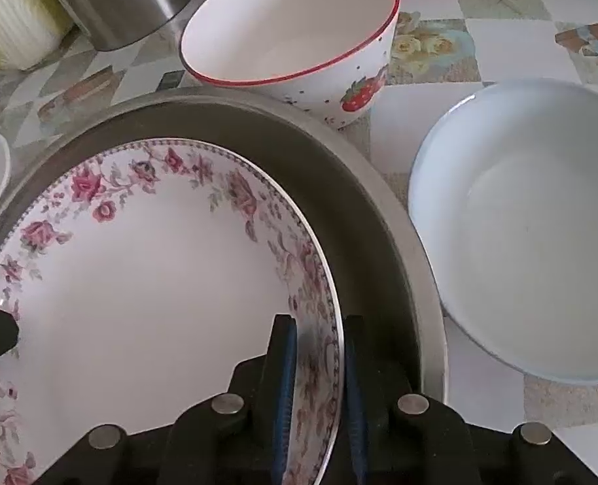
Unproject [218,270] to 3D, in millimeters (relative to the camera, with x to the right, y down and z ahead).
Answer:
(-32, 11, 157)

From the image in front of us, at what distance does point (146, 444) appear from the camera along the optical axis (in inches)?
2.84

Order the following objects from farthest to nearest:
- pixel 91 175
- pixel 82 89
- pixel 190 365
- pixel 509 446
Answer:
1. pixel 82 89
2. pixel 91 175
3. pixel 190 365
4. pixel 509 446

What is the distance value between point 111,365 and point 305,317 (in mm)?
96

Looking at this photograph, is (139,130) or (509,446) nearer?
(509,446)

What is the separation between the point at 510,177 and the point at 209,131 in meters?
0.125

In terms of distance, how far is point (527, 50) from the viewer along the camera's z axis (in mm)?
201

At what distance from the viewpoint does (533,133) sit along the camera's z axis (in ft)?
0.455

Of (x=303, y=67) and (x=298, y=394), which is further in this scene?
(x=303, y=67)

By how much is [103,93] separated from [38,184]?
0.153 m

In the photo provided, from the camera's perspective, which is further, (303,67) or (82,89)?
(82,89)

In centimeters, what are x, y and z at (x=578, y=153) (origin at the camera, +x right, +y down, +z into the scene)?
(11.4, -3.5, 13.3)

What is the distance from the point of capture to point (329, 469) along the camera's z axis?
0.323ft

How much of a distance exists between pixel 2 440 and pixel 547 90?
0.918ft

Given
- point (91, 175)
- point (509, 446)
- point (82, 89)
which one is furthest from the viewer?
point (82, 89)

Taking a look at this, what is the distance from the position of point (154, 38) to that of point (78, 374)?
0.287m

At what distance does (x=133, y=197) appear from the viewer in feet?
0.567

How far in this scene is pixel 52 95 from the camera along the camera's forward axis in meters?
0.323

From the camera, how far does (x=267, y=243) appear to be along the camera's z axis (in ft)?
0.478

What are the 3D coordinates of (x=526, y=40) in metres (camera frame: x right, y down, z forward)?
(0.146, -0.128, 0.205)

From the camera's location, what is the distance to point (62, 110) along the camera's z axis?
303 mm

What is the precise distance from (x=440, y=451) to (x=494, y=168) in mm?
119

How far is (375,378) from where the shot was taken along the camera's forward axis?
8.8cm
